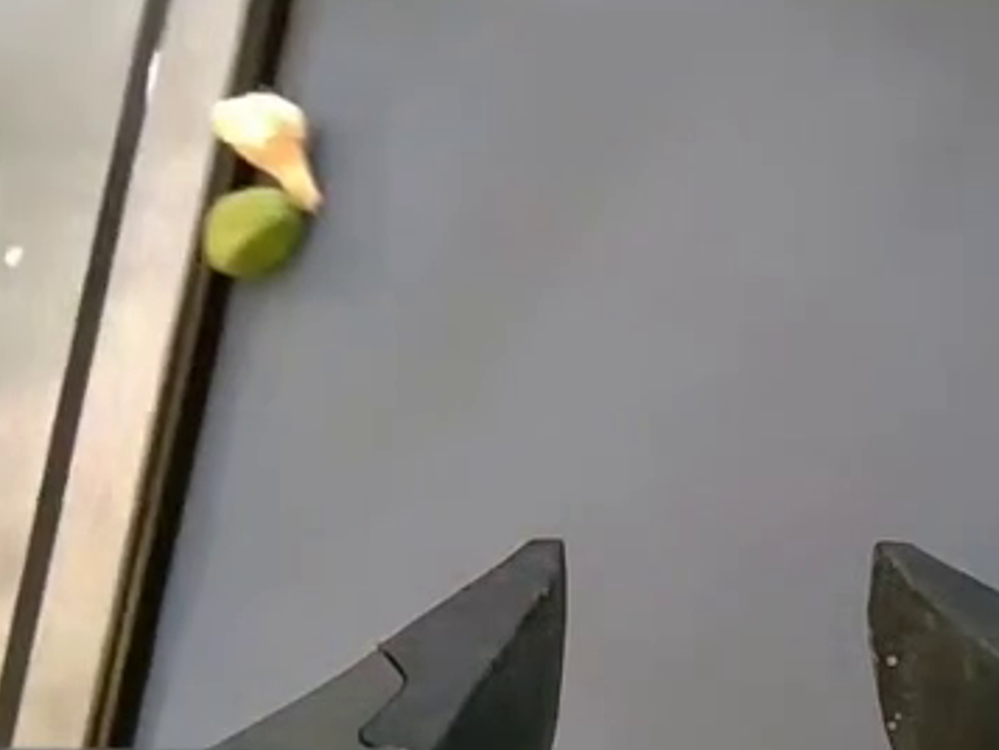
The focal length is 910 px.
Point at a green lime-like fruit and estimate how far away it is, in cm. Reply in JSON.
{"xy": [253, 230], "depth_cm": 49.3}
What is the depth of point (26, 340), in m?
1.833
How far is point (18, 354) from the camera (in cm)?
183.7
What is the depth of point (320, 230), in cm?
51.1
